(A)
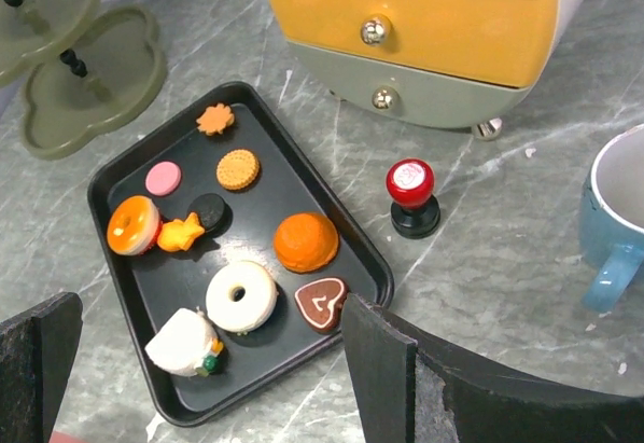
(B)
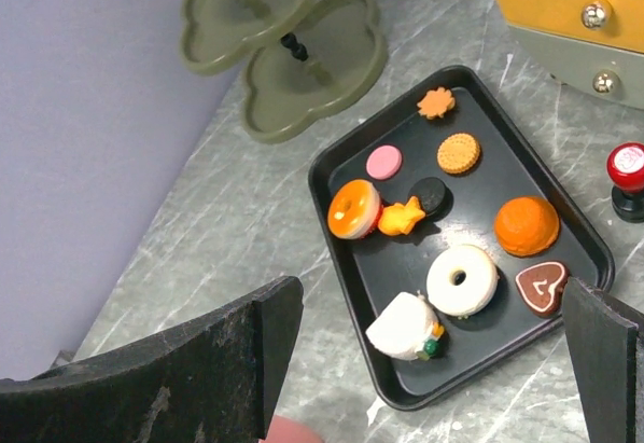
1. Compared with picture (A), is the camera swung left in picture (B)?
Yes
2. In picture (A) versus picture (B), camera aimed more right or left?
Right
